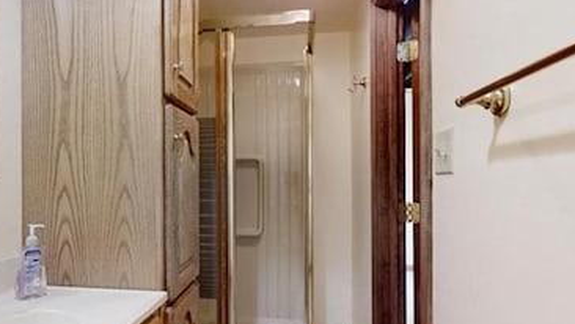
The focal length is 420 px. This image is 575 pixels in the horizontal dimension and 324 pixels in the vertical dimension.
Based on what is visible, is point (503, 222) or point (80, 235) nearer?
point (503, 222)

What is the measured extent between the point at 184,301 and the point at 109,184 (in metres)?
0.50

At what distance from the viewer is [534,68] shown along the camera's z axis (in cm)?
70

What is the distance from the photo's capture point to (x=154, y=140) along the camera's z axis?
1289 millimetres

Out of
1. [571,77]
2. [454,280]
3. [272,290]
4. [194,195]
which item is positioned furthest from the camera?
[272,290]

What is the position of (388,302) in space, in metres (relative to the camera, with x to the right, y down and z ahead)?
(0.45, 0.65, 1.98)

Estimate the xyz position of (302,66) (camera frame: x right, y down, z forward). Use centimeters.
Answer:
(7, -56, 253)

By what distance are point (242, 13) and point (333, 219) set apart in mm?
1496

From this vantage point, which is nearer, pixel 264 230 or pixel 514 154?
pixel 514 154

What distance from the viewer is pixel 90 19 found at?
4.26ft

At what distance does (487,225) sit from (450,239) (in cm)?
22

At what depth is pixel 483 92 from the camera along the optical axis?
885mm

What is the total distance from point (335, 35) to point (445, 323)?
2223 millimetres

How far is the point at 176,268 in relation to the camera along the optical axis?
1354 mm

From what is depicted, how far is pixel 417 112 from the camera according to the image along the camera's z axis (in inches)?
67.8

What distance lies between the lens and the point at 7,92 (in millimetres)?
1226

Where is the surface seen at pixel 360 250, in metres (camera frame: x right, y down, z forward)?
(0.41, 0.53, 2.55)

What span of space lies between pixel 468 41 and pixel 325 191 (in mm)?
1924

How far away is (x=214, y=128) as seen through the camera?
221 centimetres

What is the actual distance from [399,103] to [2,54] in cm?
162

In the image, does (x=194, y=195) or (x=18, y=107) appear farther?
(x=194, y=195)

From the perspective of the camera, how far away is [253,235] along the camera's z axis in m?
2.77

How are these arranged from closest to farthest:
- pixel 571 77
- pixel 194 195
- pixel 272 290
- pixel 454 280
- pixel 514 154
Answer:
pixel 571 77 → pixel 514 154 → pixel 454 280 → pixel 194 195 → pixel 272 290
